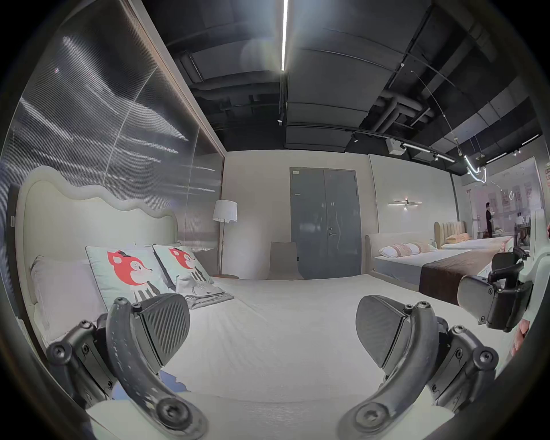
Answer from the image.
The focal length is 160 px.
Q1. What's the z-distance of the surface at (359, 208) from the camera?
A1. Approximately 3065 mm

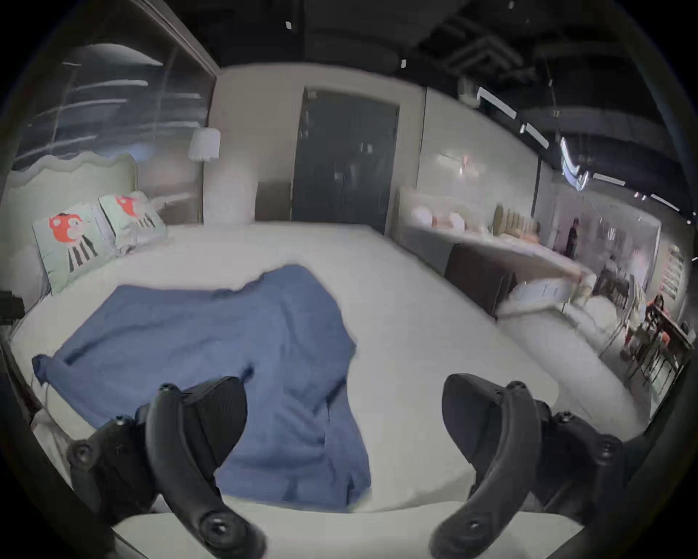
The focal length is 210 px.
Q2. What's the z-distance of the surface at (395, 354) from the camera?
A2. Approximately 332 mm

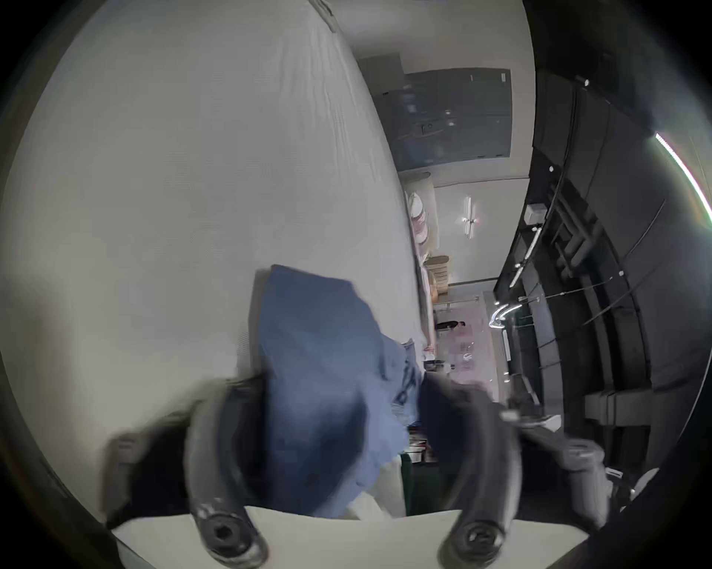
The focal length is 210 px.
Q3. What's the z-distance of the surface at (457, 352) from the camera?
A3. Approximately 6216 mm

